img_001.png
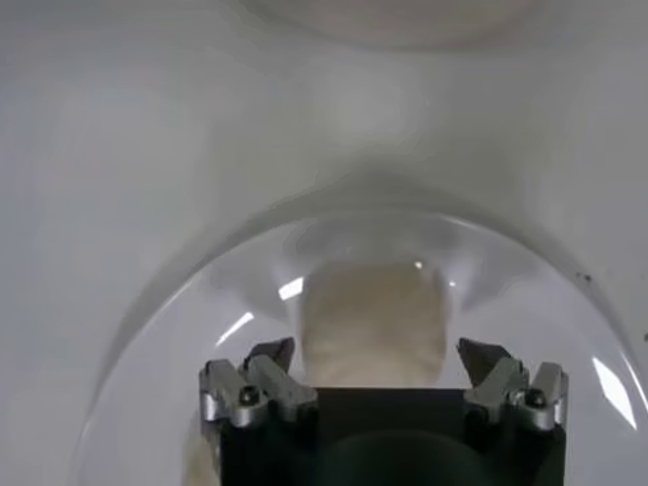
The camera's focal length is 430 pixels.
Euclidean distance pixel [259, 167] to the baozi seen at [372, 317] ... 0.112m
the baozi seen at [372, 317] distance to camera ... 0.240m
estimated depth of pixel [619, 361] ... 0.234m
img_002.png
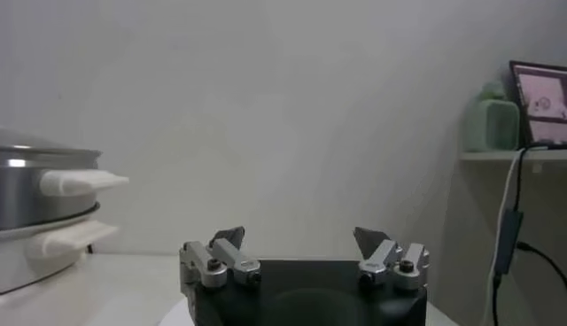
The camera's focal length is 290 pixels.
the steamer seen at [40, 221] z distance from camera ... 0.278m
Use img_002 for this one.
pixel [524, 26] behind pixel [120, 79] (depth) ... 0.132m
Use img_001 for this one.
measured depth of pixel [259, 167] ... 0.264m
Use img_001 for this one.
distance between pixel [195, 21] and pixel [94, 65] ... 0.066m
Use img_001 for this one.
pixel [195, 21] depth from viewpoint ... 0.274m
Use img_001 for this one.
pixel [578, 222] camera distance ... 0.259m
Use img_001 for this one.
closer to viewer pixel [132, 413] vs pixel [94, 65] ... Pixel [132, 413]
